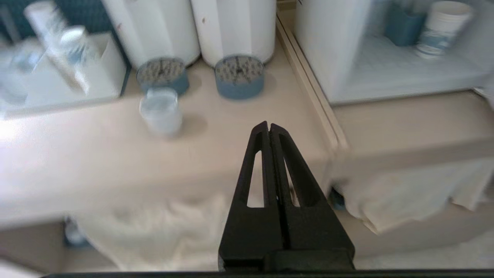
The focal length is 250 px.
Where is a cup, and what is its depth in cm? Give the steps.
Location: (158, 106)
Edge pixels: (159, 88), (162, 135)
Apparent size = sqrt((162 - 159)^2 + (135 - 88)^2) = 47 px
True size ≈ 9.5 cm
Depth = focal length * true size / apparent size = 250 * 9.5 / 47 = 50.5 cm
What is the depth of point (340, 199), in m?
0.903
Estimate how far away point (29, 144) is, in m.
0.529
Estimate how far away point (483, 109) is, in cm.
53.9
